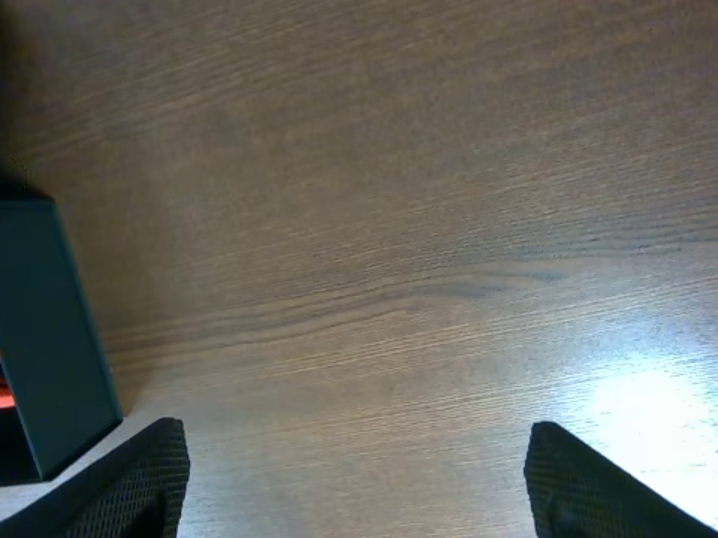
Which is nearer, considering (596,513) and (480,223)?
(596,513)

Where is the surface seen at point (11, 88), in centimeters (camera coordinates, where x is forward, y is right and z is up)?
(34.8, -25.3, 13.1)

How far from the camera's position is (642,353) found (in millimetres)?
325

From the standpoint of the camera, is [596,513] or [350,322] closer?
[596,513]

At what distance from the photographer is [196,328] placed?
363mm

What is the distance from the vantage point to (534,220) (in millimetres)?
318

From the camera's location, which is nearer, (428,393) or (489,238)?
(489,238)

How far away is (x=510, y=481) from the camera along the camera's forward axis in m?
0.354

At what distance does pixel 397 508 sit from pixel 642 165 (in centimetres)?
29.7

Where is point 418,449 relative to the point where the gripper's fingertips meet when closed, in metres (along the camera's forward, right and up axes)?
(0.263, 0.044, -0.098)

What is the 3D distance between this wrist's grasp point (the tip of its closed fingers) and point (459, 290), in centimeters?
24.9

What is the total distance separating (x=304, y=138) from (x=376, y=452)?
23.3 cm

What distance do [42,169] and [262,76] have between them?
18.2 centimetres

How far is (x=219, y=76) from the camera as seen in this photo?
32.7cm

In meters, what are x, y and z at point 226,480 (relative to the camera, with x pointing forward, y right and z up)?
(0.384, -0.105, -0.168)

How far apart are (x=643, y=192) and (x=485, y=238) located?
4.03 inches

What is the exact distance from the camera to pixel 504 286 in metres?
0.329

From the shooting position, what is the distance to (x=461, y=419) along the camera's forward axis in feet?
1.148

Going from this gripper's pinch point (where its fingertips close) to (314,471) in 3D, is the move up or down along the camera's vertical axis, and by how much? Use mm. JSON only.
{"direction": "down", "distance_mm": 121}

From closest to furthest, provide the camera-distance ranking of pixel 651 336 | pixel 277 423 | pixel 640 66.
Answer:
1. pixel 640 66
2. pixel 651 336
3. pixel 277 423

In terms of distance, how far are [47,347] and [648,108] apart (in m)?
0.423

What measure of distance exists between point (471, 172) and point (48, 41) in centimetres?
31.0

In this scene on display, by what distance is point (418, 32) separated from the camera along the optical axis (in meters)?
0.307

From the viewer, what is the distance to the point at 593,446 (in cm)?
34.1

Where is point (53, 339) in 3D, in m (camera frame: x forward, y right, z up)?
(0.336, -0.214, -0.050)

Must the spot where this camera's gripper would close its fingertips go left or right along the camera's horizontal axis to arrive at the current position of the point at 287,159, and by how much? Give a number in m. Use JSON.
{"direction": "left", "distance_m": 0.048}

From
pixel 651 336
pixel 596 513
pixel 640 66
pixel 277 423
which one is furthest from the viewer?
pixel 277 423
